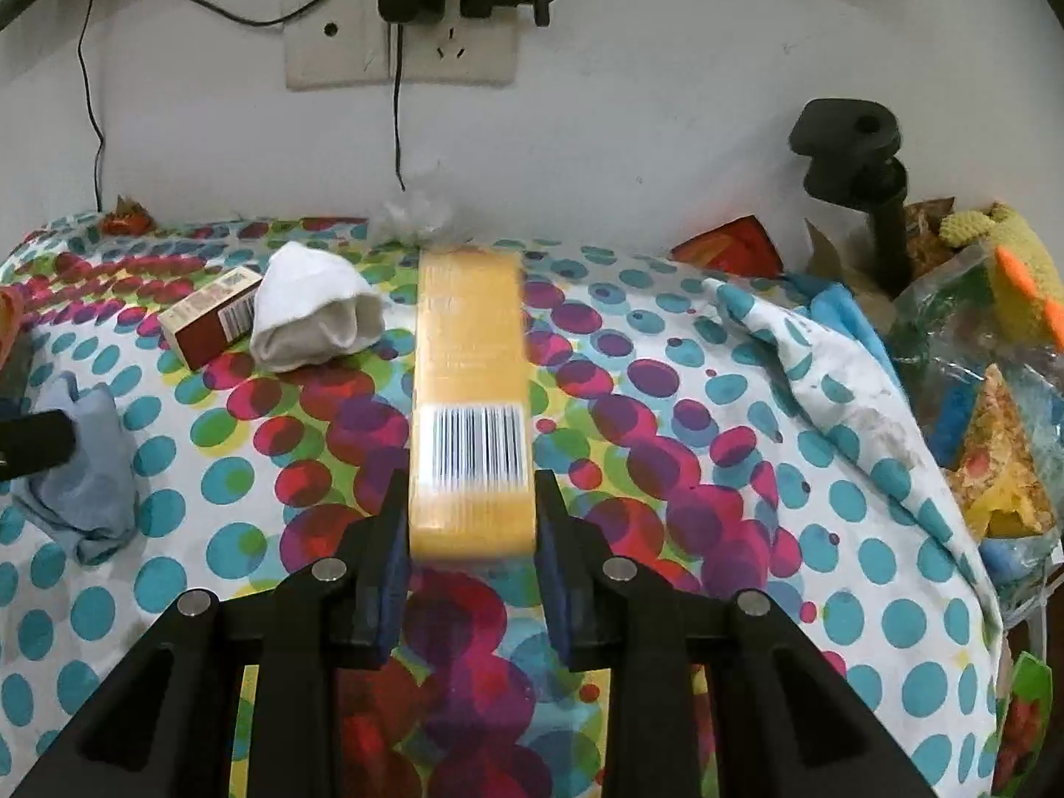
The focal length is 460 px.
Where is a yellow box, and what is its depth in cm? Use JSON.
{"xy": [470, 510], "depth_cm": 9.9}
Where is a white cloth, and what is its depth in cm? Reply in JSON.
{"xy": [318, 310], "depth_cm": 19.7}
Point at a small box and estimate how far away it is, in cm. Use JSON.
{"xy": [215, 316], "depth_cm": 21.1}
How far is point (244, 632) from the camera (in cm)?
6.4
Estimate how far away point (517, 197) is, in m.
0.316
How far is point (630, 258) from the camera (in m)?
0.313
